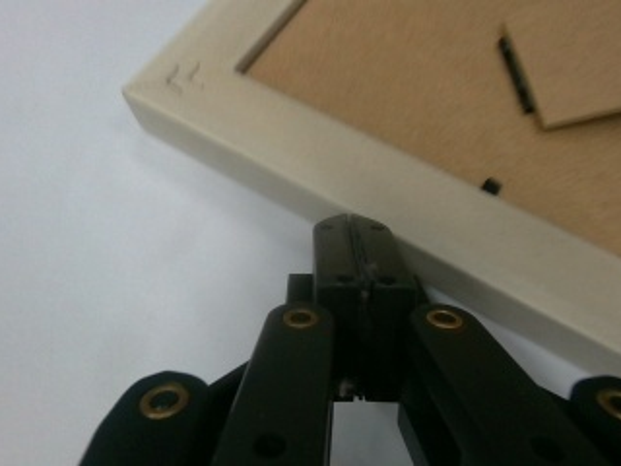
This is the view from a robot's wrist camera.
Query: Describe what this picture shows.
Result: A black gripper with closed jaws is next to the edge of a pale frame with a brown backing board, lying on a white surface.
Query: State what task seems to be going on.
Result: The gripper seems to be handling or approaching the edge of a picture frame lying face down.
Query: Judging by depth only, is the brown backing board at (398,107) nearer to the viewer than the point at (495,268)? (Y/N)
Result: N
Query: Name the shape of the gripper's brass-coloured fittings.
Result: Round rings
